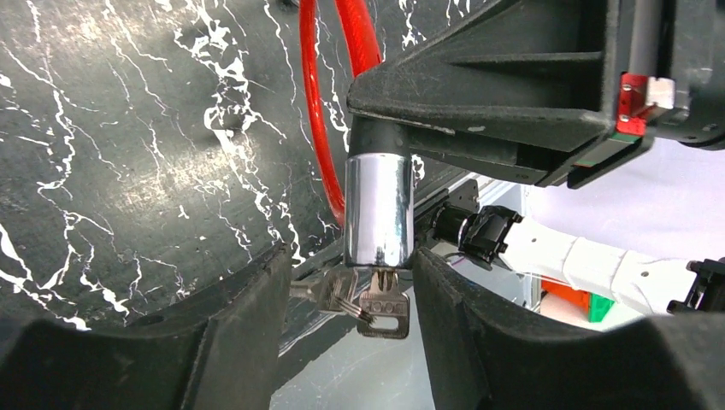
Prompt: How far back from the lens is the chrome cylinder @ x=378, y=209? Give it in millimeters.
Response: About 123 millimeters.

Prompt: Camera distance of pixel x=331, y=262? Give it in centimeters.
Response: About 50.9 centimeters.

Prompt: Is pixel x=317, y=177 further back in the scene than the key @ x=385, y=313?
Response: Yes.

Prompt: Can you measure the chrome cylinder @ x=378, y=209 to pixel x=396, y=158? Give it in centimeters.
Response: About 1.9 centimeters.

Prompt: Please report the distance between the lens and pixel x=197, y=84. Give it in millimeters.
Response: About 346 millimeters.

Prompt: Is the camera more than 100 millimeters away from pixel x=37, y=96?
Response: Yes.

